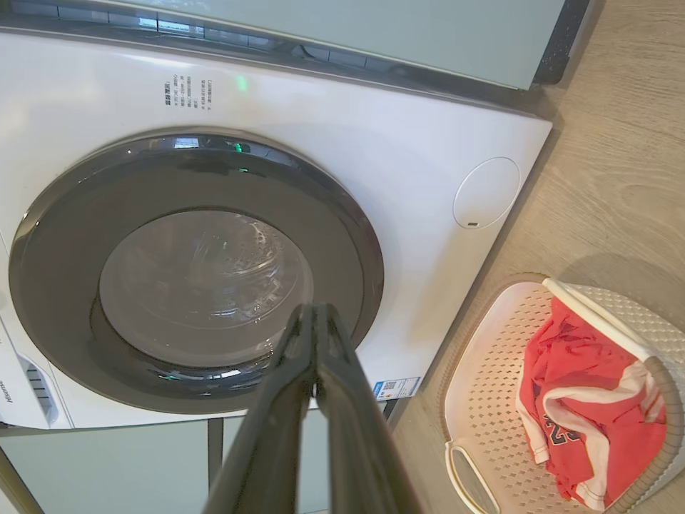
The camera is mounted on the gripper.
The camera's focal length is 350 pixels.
Which sits in front relative to the camera, point 43,495 or point 39,368?
(A) point 43,495
(B) point 39,368

(B)

Distance of point 192,55 from the lens?
(A) 347 millimeters
(B) 194 millimeters

(A)

am i right that point 551,153 is further from camera than point 76,220
(A) Yes
(B) No

(A)

Between point 245,184 and point 143,365, which is at greater depth?
(A) point 143,365
(B) point 245,184

(A)

